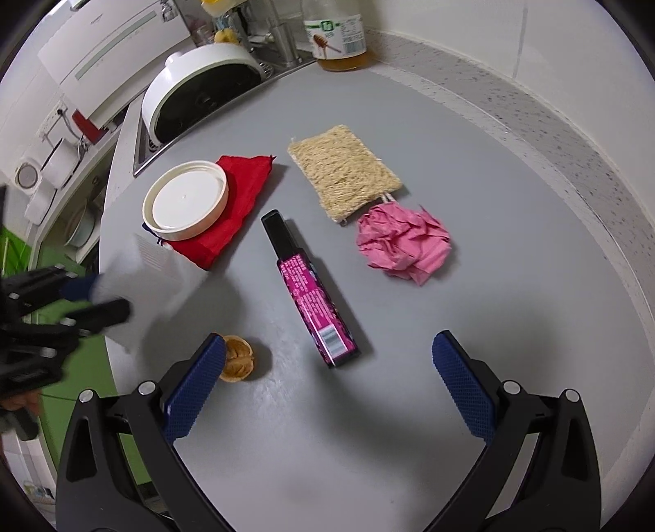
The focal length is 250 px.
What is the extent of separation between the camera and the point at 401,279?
0.173 m

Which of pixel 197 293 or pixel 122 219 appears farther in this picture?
pixel 122 219

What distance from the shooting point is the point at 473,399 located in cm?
6.7

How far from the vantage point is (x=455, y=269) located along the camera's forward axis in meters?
0.168

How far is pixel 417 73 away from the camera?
0.270m

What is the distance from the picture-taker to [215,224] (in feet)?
0.714

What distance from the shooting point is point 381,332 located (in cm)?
16.3

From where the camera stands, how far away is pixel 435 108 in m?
0.240

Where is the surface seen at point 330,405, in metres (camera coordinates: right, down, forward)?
(0.002, 0.094, 0.150)

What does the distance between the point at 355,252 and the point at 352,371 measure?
8.6 cm

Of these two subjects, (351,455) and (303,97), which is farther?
(303,97)

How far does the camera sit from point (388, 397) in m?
0.145

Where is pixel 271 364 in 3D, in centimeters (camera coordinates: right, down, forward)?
(-4.0, 7.1, 16.8)

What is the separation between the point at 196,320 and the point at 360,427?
15.5 cm

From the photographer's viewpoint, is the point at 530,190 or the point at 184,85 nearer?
the point at 530,190

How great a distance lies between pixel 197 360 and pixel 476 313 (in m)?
0.170

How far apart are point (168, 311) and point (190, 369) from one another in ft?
0.523
